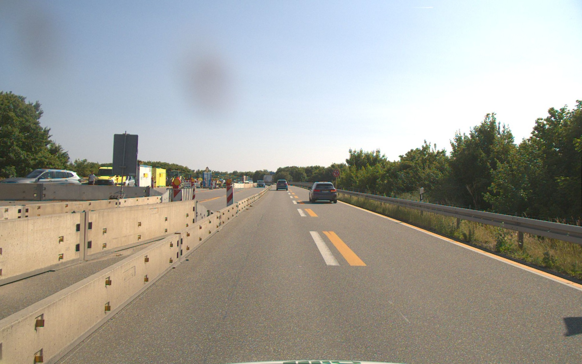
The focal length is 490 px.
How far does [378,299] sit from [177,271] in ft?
11.6

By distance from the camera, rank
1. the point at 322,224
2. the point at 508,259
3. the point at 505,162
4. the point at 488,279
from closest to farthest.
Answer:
the point at 488,279
the point at 508,259
the point at 322,224
the point at 505,162

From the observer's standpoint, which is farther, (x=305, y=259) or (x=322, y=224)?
(x=322, y=224)

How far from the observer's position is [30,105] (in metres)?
58.0

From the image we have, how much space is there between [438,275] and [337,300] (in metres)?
2.58

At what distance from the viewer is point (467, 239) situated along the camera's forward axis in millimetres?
13116

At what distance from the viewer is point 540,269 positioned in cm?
882

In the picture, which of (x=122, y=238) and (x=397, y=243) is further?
(x=397, y=243)

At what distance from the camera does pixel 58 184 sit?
99.8ft

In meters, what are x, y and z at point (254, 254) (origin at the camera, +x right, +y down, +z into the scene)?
(-0.86, 1.51, 10.23)

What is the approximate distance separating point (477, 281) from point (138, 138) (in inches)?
816

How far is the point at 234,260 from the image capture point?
945 centimetres

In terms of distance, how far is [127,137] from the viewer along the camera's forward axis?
25.0 metres

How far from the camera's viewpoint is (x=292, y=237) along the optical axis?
13114 mm

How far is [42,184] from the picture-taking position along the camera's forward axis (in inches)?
1166

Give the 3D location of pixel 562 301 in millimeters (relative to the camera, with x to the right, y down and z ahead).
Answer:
(3536, 1541, 6485)

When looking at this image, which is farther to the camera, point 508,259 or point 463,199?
point 463,199

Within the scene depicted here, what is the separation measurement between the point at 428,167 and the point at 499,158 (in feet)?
44.9

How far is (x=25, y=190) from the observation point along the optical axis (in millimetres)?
24691

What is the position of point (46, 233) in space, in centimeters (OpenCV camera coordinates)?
(-396, 82, 777)

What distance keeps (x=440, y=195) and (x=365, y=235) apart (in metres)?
13.5

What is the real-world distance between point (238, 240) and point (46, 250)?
508cm

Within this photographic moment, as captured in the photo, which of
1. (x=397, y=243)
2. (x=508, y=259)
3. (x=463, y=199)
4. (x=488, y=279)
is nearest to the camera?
(x=488, y=279)
